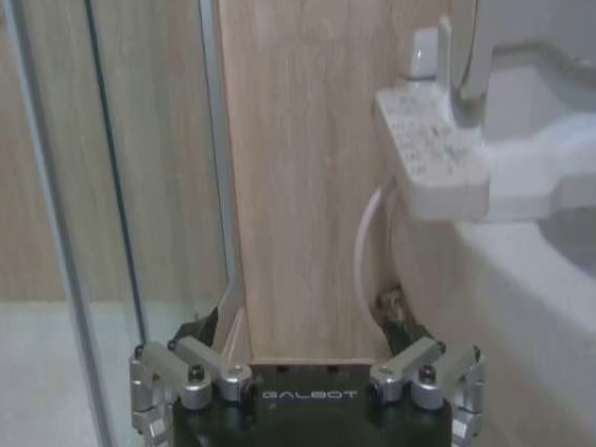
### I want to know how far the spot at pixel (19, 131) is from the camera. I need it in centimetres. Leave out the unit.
74.4

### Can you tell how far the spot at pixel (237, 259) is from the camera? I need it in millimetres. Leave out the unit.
707

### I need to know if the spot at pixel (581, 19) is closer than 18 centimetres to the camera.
No

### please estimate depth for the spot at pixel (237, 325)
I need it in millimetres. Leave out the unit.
717

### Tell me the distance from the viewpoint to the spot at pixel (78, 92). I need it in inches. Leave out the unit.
12.6

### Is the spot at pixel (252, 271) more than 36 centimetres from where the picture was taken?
Yes

